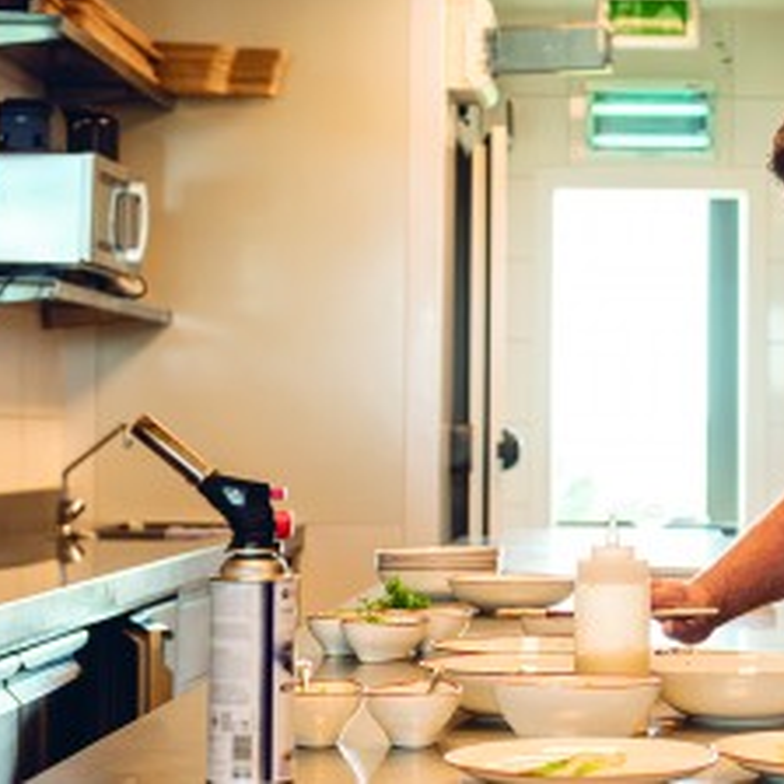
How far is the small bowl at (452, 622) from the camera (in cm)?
243.1
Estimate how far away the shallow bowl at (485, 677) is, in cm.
192.6
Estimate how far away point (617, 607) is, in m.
1.94
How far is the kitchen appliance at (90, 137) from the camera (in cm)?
482.8
